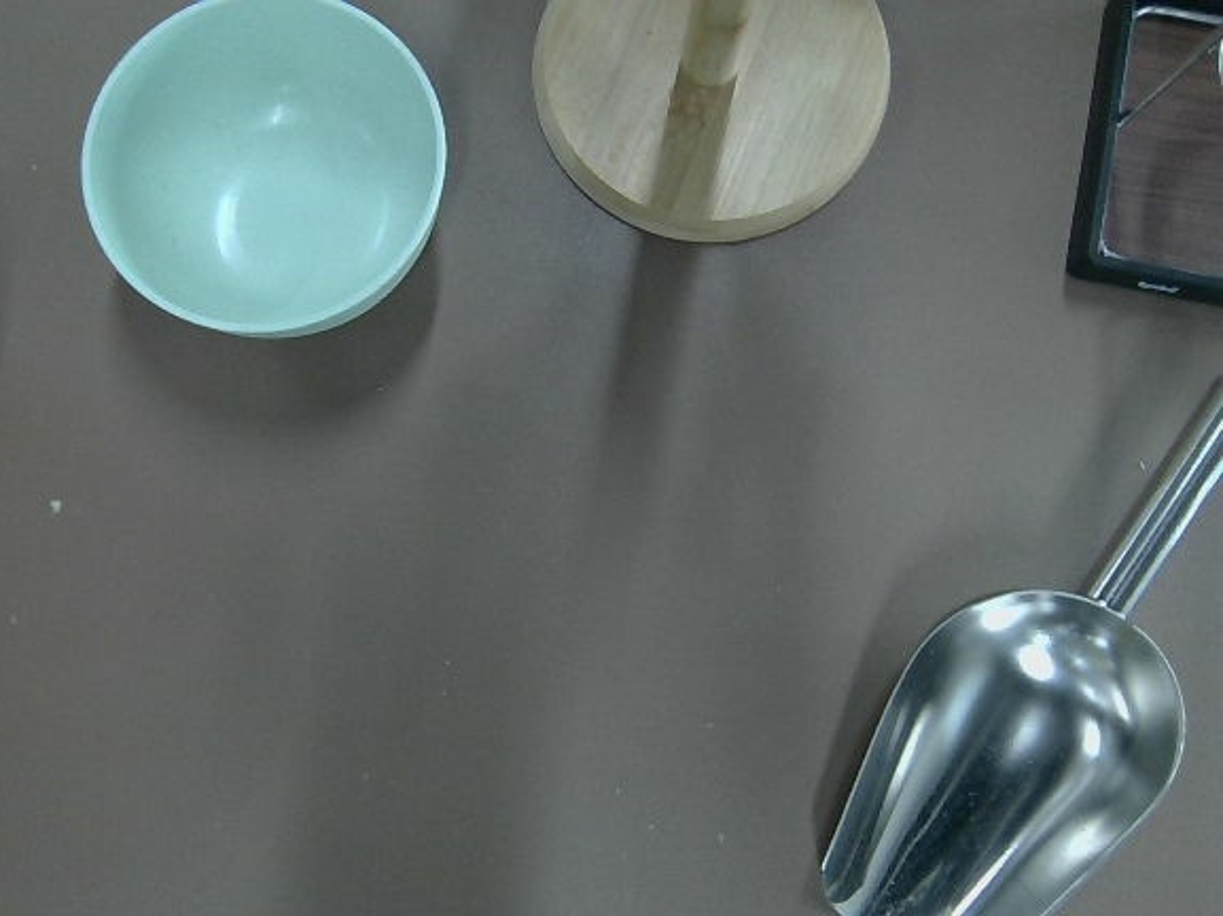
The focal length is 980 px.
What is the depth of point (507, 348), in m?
0.41
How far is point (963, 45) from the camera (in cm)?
42.0
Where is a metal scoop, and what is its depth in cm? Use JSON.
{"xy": [1001, 787], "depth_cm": 35.4}
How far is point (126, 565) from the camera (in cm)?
39.7
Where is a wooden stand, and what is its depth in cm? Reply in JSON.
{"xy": [713, 109], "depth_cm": 40.6}
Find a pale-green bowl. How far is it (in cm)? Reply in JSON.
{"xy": [266, 168], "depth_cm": 40.6}
